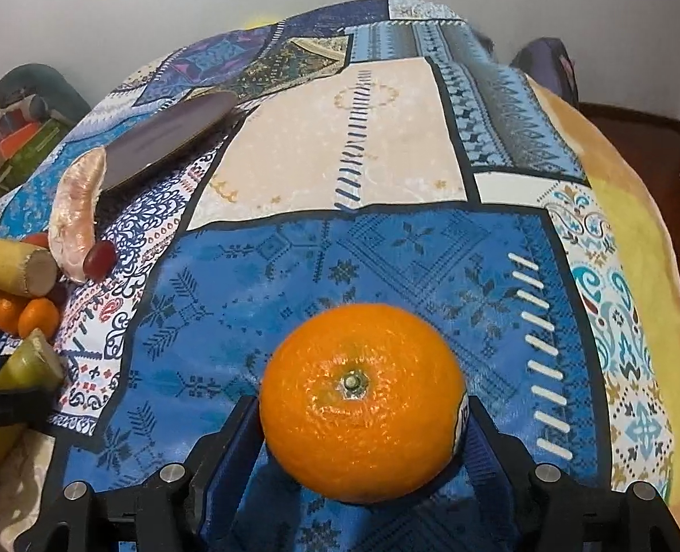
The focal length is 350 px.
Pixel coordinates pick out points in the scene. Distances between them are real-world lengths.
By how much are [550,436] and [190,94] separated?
0.553m

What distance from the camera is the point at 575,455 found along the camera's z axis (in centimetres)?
8.9

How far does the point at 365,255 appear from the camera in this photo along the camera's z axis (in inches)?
6.34

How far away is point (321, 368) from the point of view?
0.294 feet

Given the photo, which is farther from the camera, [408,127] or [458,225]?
[408,127]

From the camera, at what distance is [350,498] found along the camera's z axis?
0.274 feet

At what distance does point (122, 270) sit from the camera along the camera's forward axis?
0.190 metres

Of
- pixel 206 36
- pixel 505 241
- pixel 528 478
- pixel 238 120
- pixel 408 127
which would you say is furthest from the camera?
pixel 206 36

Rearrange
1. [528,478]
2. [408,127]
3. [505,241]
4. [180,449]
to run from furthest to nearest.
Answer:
[408,127] → [505,241] → [180,449] → [528,478]

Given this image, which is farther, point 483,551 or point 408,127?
point 408,127

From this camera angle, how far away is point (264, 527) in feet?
0.305

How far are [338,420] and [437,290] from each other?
0.079 m

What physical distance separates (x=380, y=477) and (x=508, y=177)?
0.170 meters

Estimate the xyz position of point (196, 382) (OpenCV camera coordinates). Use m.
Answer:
(-0.062, 0.044, 0.137)

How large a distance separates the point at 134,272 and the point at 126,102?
1.625 ft

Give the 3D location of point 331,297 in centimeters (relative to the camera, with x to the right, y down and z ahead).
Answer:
(-0.4, 0.9, 15.2)

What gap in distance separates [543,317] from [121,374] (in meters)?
0.191

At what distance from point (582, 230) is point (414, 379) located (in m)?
0.138

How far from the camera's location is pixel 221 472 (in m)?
0.071

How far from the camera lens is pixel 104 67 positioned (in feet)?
3.624

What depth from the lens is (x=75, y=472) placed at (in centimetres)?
10.7

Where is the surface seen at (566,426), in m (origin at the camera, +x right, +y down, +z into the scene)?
(0.079, 0.050, 0.096)

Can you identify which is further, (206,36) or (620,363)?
(206,36)
